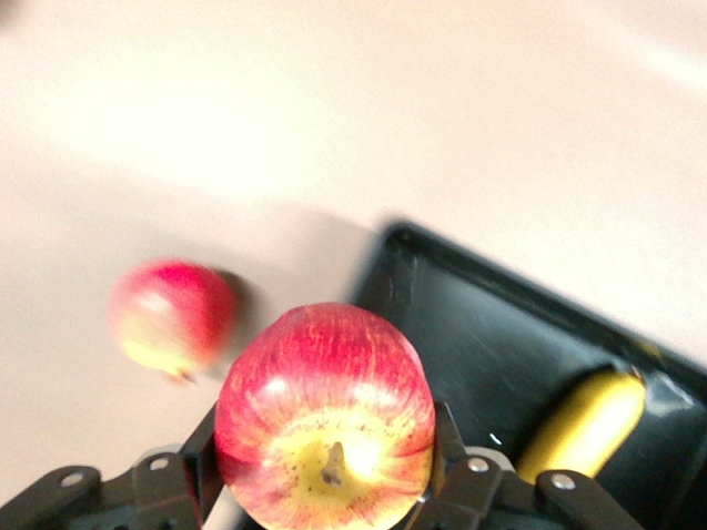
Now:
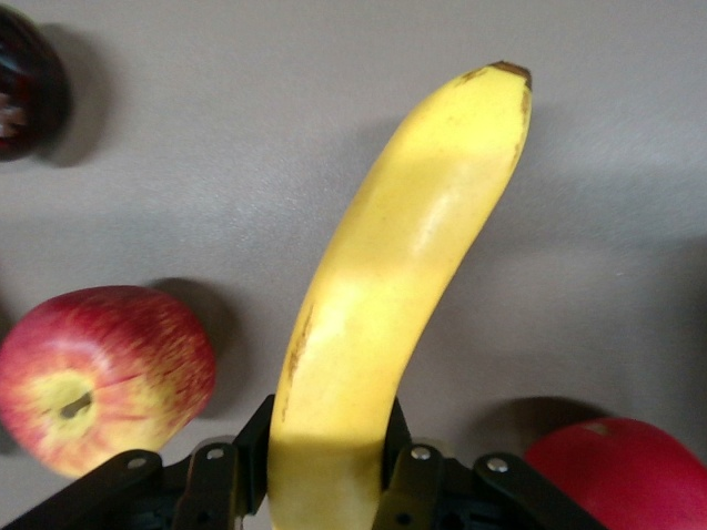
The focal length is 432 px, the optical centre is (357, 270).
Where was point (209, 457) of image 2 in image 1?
on the gripper
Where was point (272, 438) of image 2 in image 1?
moved
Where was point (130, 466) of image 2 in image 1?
on the gripper
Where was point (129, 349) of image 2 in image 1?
out of view
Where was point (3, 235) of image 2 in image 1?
out of view
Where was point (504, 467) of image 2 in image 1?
on the gripper
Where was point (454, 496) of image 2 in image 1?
on the gripper
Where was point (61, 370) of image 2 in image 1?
out of view
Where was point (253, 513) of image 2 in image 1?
on the gripper
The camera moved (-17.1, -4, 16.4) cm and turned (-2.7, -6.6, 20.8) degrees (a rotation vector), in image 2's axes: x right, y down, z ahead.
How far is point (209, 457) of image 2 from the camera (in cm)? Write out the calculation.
In image 1: it moves with the camera, so can't triangulate
Depth ≈ 11.5 cm
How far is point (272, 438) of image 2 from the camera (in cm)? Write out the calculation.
In image 1: it moved, so can't triangulate
Depth ≈ 13.0 cm
